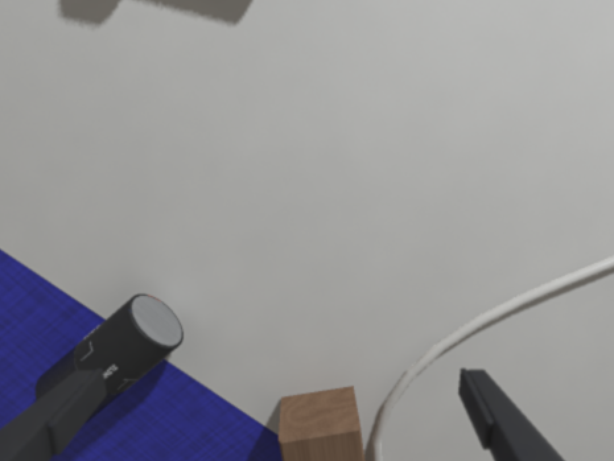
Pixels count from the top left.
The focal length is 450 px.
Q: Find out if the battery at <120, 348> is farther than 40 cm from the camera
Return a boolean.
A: false
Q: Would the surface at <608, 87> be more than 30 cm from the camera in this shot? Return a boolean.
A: false
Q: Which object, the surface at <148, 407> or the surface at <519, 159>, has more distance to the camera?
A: surface at <148, 407>
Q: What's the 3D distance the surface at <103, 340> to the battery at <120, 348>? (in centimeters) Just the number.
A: 0.8
